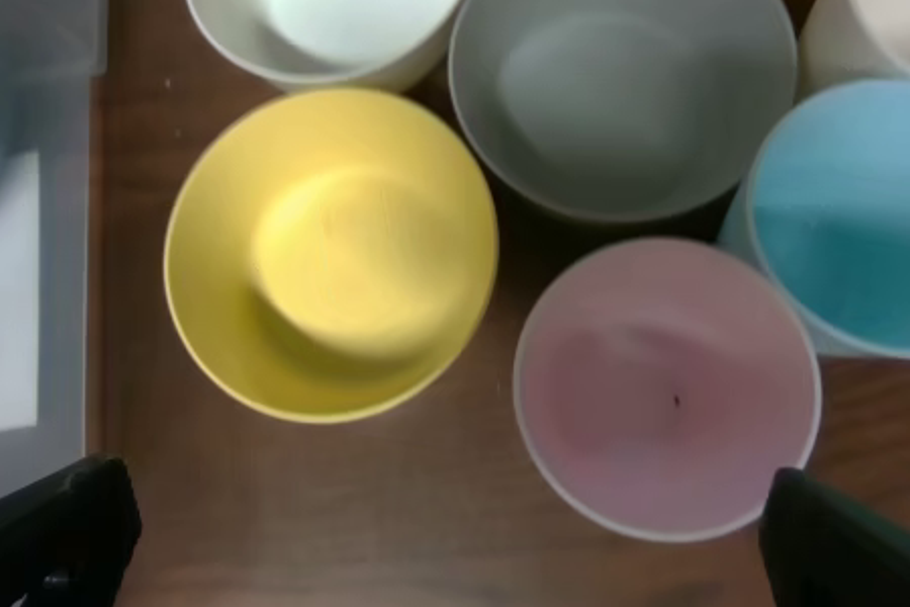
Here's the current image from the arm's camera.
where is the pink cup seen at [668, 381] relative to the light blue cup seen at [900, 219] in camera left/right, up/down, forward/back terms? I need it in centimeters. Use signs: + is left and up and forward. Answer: +7.0, -5.8, +2.5
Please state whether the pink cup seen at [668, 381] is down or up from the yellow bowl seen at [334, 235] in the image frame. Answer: down
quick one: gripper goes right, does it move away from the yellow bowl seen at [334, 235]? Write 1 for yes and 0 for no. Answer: 1
